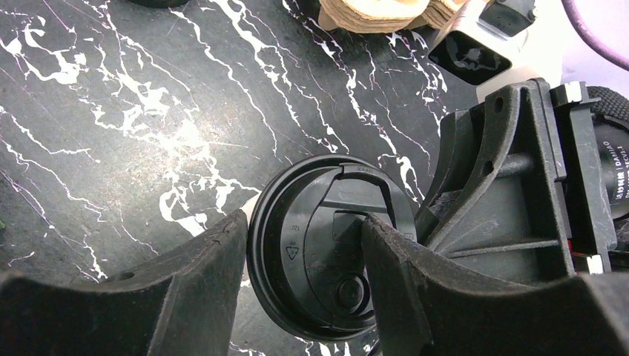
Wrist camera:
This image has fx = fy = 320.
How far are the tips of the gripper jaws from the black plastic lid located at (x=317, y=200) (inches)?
Close to 0.6 inches.

